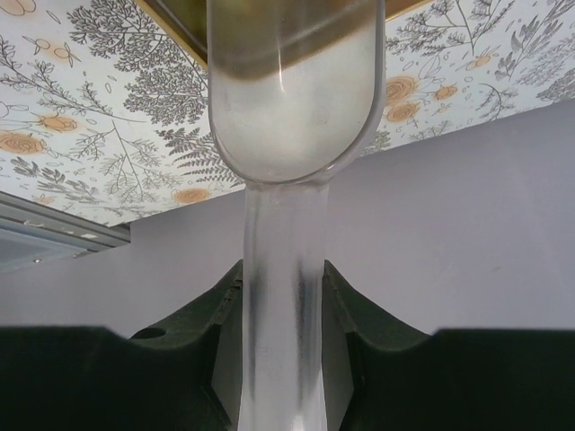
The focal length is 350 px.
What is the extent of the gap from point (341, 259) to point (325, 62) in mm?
314

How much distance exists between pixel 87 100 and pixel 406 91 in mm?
237

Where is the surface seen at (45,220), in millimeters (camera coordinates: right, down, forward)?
(-263, 1, 379)

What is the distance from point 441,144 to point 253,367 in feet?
1.283

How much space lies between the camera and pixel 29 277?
1.690 ft

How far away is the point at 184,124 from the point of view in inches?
10.65

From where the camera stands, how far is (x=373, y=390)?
0.179ft

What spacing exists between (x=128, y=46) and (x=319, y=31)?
119mm

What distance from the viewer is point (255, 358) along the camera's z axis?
0.116 meters

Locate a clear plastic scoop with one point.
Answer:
[295, 99]

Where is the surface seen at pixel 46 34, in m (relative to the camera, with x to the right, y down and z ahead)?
(-0.120, -0.092, 0.174)

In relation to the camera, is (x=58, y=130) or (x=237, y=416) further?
(x=58, y=130)

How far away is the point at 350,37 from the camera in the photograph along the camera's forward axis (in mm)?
131

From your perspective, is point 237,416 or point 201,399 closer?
point 201,399

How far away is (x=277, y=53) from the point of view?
131mm

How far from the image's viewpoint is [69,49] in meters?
0.185

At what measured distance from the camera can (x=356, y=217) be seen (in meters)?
0.429

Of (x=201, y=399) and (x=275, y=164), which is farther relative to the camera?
(x=275, y=164)
